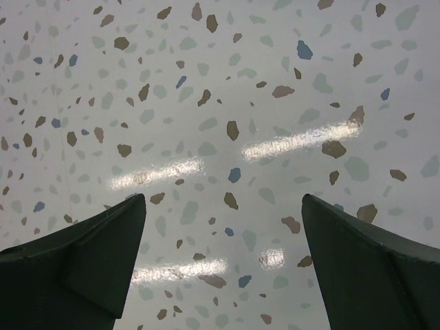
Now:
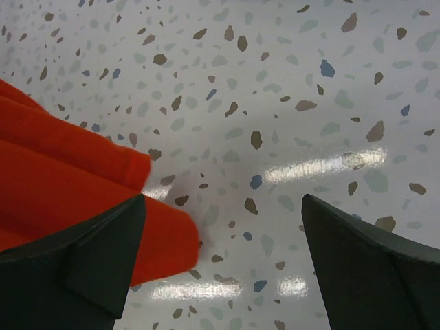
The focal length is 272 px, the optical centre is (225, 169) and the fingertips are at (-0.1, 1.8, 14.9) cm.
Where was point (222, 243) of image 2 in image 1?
[203, 241]
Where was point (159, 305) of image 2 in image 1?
[142, 307]
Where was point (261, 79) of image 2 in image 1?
[234, 63]
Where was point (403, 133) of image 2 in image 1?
[384, 117]
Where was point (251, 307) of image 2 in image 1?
[237, 303]
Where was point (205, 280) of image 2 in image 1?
[188, 279]
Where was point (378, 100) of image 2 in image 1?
[357, 84]
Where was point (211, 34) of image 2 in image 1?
[176, 12]
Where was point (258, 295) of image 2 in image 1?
[243, 291]
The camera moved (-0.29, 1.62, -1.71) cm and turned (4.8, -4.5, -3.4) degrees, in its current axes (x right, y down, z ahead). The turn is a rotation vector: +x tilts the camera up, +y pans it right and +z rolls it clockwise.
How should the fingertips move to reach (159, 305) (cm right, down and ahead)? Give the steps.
Match in image 1: (142, 307)
Lens distortion: small
Without the rotation = (142, 307) rotated by (-4.8, 4.5, 3.4) degrees = (153, 329)
Parallax in y = 329 - 305 = 24 px
Pixels from centre = 329 - 169 = 160 px
Depth = (focal length * move down - pixels from centre * move ahead) / parallax = (272 * 1.62 - 160 * (-1.71)) / 24 = (440.64 - (-273.6)) / 24 = 714.24 / 24 = 29.8 cm
Right of the camera ≈ -7.4 cm
Down from the camera ≈ 15.1 cm
From the fingertips = (right, down, depth) - fingertips = (-7.4, 15.1, 29.8) - (-0.1, 1.8, 14.9) = (-7.3, 13.3, 14.9) cm
Is that point where the fingertips would close? no
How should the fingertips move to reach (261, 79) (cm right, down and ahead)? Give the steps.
Match in image 1: (234, 63)
Lens distortion: small
Without the rotation = (234, 63) rotated by (-4.8, 4.5, 3.4) degrees = (260, 89)
Parallax in y = 89 - 79 = 10 px
Pixels from centre = 89 - 169 = -80 px
Depth = (focal length * move down - pixels from centre * move ahead) / parallax = (272 * 1.62 - (-80) * (-1.71)) / 10 = (440.64 - 136.8) / 10 = 303.84 / 10 = 30.4 cm
Right of the camera = (x - centre x) * depth / focal length = (261 - 225) * 30.4 / 272 = 4.0 cm
Down from the camera = (y - centre y) * depth / focal length = (79 - 169) * 30.4 / 272 = -10.1 cm
From the fingertips = (right, down, depth) - fingertips = (4.0, -10.1, 30.4) - (-0.1, 1.8, 14.9) = (4.1, -11.9, 15.5) cm
Is that point where the fingertips would close? no
